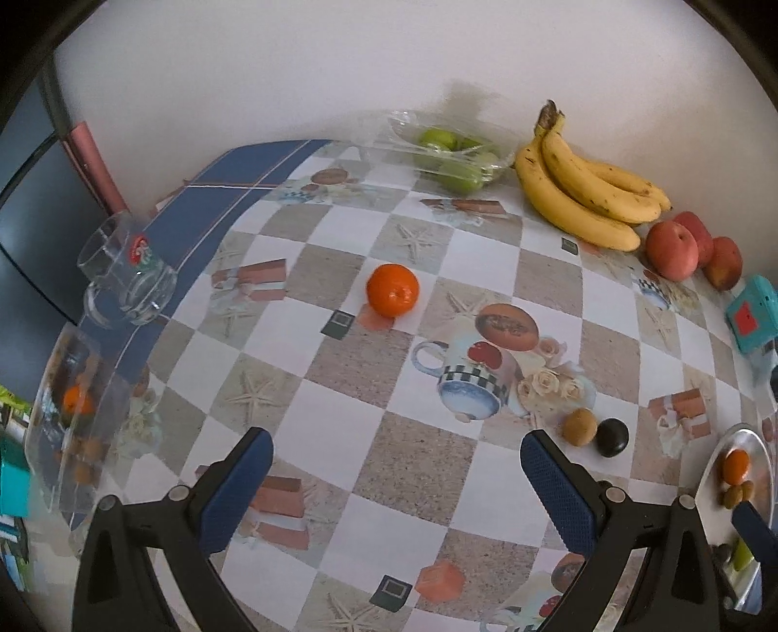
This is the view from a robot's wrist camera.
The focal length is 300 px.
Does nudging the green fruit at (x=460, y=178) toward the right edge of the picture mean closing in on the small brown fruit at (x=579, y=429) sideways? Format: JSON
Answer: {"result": "yes"}
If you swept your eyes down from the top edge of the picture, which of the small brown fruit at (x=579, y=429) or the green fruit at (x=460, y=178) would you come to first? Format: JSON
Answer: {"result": "the green fruit"}
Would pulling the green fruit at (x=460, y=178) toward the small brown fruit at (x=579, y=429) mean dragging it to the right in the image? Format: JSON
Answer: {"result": "yes"}
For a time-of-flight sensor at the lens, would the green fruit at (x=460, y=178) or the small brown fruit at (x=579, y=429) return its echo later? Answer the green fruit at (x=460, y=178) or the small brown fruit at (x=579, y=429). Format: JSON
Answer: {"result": "the green fruit"}
